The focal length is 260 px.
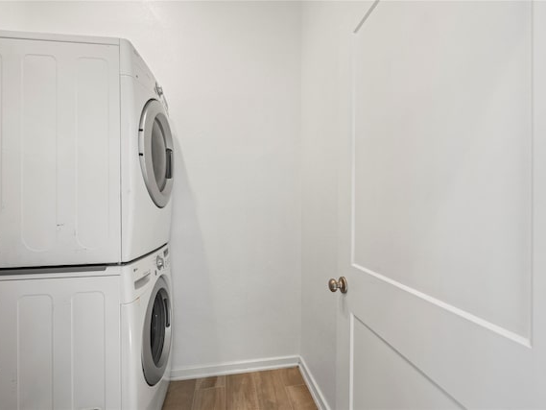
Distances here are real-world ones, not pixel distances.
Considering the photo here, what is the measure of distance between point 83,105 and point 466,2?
1.24m

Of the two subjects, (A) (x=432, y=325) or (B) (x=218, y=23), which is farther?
(B) (x=218, y=23)

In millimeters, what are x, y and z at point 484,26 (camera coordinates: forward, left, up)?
(516, -399, 339)

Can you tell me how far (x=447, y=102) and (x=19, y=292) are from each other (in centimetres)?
151

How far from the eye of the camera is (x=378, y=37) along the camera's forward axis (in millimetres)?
824

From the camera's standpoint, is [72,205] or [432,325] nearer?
[432,325]

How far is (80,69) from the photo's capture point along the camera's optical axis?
1012 millimetres

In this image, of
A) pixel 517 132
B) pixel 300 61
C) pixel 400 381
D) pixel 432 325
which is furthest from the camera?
pixel 300 61

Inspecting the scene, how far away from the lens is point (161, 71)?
5.80 ft

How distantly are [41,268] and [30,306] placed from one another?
0.14 metres

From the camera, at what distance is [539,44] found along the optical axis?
42cm

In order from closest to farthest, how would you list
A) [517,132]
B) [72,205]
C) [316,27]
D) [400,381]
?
[517,132], [400,381], [72,205], [316,27]

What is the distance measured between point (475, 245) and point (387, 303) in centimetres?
33

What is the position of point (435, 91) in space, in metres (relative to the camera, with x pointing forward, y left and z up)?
(0.63, -0.37, 0.26)

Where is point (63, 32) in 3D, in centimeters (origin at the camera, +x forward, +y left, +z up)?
(166, 137, 113)

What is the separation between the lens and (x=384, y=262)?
81 centimetres

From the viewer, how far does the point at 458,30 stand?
22.3 inches

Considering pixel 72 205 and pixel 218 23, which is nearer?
pixel 72 205

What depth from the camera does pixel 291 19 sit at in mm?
1939

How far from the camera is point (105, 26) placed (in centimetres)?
169

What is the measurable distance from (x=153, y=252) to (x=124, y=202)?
1.22 ft

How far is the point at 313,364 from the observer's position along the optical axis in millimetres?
1703

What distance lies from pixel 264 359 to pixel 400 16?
207cm
